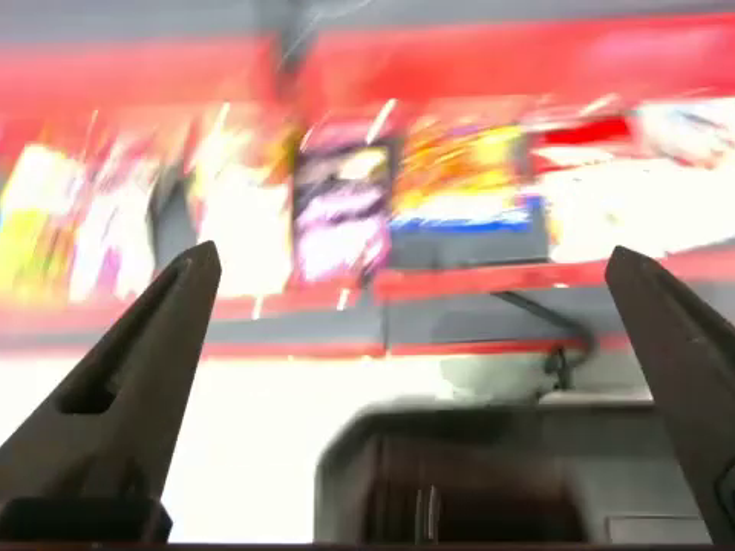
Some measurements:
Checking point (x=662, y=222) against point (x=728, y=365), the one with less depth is point (x=728, y=365).
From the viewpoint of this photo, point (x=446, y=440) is 29.8 cm away.
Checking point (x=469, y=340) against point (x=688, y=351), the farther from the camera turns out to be point (x=469, y=340).
